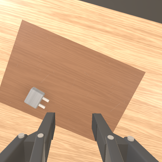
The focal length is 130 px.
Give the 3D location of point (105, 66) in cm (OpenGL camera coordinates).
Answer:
(6.4, 3.9, -34.4)

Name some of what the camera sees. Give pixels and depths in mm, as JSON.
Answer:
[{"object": "charger", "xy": [35, 98], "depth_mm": 323}]

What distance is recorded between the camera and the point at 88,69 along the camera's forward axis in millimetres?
342

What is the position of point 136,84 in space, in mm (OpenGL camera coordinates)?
(144, -9, -360)

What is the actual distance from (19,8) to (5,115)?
0.300m

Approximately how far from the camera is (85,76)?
34.6 centimetres

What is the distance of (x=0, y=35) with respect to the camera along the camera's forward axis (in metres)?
0.309

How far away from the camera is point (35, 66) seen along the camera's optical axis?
331 millimetres

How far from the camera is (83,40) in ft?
1.075

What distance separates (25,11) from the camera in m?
0.303

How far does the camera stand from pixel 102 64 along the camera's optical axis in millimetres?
342

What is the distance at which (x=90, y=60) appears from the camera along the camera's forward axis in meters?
0.338
